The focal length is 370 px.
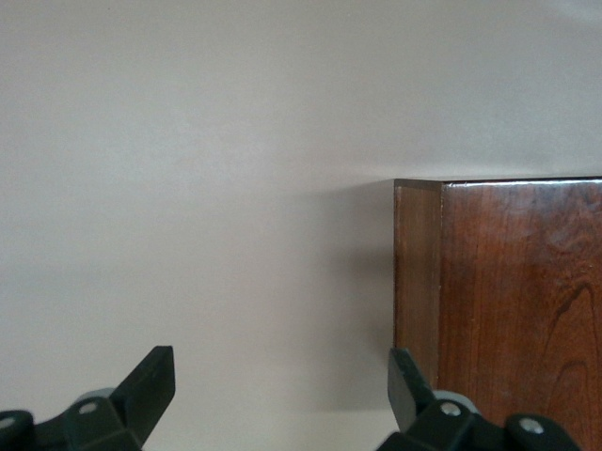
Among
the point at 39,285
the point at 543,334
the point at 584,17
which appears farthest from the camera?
the point at 39,285

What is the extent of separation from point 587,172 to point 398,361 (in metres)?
0.633

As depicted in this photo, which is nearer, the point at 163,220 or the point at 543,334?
the point at 543,334

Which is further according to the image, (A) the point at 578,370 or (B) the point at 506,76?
(B) the point at 506,76

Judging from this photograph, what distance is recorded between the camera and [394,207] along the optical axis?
0.595 meters

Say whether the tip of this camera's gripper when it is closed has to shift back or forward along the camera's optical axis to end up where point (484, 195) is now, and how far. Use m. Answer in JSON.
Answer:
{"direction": "forward", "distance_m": 0.216}

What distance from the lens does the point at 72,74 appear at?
0.572 m

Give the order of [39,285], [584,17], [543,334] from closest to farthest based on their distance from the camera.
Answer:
[543,334] < [584,17] < [39,285]

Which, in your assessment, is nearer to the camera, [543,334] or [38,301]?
[543,334]

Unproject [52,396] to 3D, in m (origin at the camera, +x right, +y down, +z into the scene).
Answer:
(-0.454, 0.301, 0.652)

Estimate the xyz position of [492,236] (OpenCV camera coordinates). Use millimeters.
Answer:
(201, 7, 386)

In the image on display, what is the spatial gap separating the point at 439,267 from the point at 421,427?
1.041 feet

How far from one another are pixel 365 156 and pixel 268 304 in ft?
0.970

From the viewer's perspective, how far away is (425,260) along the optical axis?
0.442 meters

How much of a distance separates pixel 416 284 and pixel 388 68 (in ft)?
1.096

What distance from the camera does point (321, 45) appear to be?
560mm

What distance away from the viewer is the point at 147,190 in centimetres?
59.7

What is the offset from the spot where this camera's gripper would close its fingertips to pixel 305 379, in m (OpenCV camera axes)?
(0.013, 0.203, 0.479)

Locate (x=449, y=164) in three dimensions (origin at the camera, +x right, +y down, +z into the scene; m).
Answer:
(0.234, -0.104, 0.585)

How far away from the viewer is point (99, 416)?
103 mm

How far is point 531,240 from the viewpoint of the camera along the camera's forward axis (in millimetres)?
386

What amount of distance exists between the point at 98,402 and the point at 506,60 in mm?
667

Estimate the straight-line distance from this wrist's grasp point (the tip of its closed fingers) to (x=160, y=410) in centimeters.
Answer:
5.3

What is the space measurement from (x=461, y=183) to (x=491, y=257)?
86 millimetres

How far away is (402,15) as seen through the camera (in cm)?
55.2

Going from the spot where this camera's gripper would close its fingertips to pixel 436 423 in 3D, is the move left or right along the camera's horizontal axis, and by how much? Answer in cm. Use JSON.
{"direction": "right", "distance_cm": 4.7}

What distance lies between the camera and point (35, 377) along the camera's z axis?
25.47 inches
